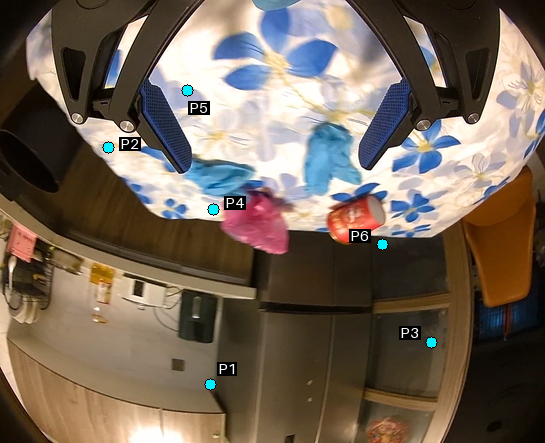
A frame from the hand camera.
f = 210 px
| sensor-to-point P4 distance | 46.2 centimeters. |
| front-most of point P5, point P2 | Point P5. |
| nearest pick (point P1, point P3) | Point P3. |
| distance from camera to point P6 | 124.9 centimeters. |
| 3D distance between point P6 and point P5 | 137.5 centimeters. |
